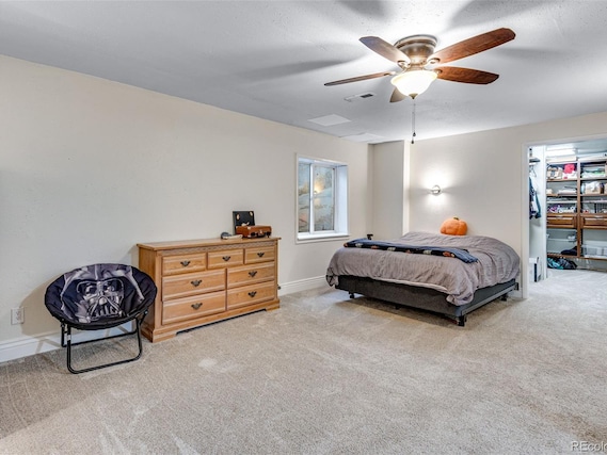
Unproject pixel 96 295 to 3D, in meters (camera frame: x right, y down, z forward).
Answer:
(-1.72, 0.57, 2.84)

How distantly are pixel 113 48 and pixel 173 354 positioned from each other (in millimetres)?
2365

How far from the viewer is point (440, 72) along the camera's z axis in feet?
7.90

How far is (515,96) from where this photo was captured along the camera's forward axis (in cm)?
347

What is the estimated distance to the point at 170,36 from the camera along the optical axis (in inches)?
90.2

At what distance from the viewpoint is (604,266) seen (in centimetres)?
663

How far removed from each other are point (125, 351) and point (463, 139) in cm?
509

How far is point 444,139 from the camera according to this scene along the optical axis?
5.39m

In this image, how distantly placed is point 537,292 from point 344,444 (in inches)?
177

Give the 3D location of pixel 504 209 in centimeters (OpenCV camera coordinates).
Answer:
(277, -25, 481)

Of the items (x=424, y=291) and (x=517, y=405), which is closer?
(x=517, y=405)

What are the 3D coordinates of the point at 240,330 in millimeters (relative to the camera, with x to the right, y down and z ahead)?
(-612, 1003, 3339)

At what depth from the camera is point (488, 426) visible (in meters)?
1.89

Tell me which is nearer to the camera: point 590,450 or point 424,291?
point 590,450

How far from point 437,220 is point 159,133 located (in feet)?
13.8

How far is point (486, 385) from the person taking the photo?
2335mm

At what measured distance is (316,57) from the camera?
2.58 m

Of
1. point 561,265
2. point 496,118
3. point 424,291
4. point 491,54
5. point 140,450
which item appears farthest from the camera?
point 561,265

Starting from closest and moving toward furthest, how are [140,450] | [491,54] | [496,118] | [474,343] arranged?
1. [140,450]
2. [491,54]
3. [474,343]
4. [496,118]

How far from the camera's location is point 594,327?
3.49 m

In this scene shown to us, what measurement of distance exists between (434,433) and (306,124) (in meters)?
3.79

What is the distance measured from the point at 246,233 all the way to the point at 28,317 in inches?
80.7

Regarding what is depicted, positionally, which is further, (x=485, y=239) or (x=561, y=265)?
(x=561, y=265)
